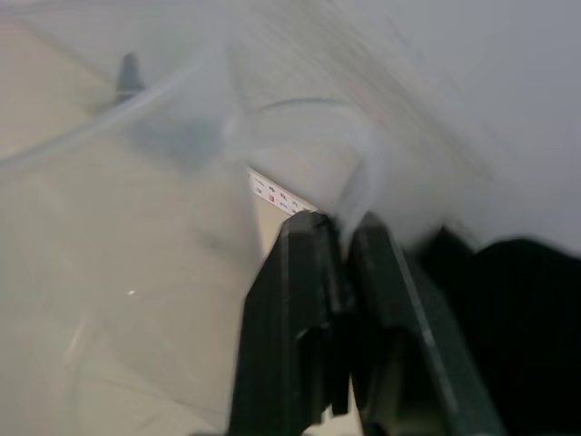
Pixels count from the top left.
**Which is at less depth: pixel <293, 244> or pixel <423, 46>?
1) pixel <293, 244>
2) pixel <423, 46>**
1) pixel <293, 244>

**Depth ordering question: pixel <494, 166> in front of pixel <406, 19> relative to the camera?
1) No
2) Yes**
1) No

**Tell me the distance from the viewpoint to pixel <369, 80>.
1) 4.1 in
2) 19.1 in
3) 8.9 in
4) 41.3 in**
2) 19.1 in

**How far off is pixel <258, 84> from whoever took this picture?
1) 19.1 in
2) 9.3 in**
1) 19.1 in

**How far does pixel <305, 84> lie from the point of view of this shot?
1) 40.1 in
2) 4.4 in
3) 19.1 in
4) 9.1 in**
3) 19.1 in

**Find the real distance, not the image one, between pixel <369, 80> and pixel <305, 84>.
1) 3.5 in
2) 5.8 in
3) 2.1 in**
1) 3.5 in

